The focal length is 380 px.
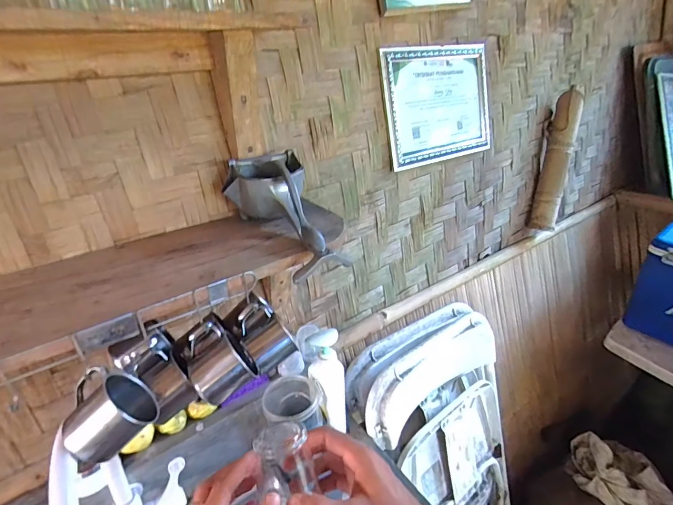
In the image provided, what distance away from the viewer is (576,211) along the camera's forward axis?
145.1cm

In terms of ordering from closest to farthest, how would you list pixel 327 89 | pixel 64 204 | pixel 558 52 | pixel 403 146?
pixel 64 204 → pixel 327 89 → pixel 403 146 → pixel 558 52

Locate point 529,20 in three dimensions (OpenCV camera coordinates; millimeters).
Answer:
(552, -663, 1088)

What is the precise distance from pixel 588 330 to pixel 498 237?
0.697 m

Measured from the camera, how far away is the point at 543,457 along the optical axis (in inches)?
53.21

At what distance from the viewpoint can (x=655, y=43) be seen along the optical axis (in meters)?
1.617

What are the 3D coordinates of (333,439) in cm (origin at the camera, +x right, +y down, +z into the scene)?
(-0.3, 17.9, 36.4)

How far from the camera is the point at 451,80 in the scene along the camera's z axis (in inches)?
36.68

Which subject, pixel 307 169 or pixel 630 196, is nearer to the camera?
pixel 307 169

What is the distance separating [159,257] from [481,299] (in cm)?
93.3

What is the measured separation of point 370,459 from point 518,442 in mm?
1134

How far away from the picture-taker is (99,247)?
583mm

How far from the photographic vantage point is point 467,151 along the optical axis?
1.007 metres

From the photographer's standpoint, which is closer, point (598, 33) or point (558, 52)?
point (558, 52)

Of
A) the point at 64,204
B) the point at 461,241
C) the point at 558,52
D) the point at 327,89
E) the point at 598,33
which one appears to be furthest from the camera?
the point at 598,33

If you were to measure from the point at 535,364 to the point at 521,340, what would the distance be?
138 millimetres

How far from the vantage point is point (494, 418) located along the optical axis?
1.026 metres

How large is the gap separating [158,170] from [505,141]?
92.8cm

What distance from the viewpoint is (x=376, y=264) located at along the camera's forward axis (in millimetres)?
912

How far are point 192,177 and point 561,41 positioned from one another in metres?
1.225

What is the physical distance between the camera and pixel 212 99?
24.99 inches

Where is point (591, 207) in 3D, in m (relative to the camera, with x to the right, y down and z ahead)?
(0.984, -0.172, 1.468)

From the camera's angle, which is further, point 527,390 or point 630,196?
point 630,196
